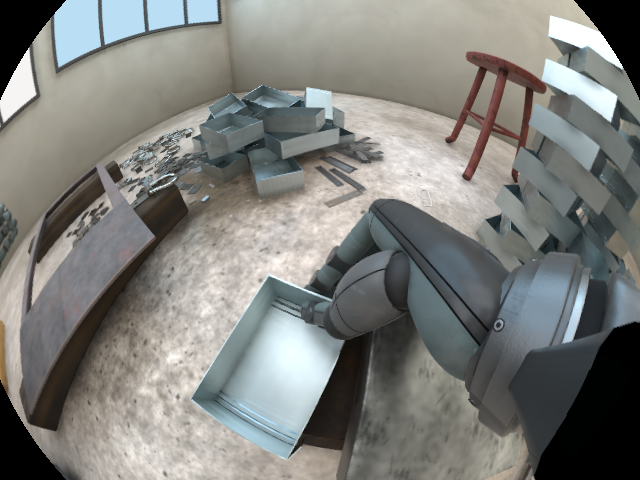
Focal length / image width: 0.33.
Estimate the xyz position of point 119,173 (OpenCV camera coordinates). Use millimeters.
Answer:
(-898, -298, 602)

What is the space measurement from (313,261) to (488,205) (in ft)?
1.736

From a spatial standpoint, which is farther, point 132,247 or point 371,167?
point 371,167

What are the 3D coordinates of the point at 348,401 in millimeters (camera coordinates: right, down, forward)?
(26, 148, 152)

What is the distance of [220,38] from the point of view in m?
1.347

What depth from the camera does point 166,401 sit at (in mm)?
176

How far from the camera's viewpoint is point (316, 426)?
0.135 metres

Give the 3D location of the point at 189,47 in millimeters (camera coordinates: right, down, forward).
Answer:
(-1281, -1890, 1148)

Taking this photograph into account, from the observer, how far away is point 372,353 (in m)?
0.140

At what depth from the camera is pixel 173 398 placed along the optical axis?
18.2 cm

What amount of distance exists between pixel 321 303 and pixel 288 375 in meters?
0.086

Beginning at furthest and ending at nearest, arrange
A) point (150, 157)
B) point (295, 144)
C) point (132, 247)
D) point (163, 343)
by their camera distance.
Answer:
point (150, 157)
point (295, 144)
point (163, 343)
point (132, 247)

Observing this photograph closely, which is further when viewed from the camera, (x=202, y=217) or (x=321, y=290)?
(x=202, y=217)

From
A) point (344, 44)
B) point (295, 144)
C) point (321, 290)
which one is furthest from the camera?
point (344, 44)

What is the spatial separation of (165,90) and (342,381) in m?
2.378

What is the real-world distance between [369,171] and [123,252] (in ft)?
1.875

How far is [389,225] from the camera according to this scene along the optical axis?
10.6 cm

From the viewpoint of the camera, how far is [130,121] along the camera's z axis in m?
1.087

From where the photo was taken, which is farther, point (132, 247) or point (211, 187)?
point (211, 187)

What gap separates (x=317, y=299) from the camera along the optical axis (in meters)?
0.186

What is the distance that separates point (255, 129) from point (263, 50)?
1920mm

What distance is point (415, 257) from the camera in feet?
0.256

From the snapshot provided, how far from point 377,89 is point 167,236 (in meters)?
1.737
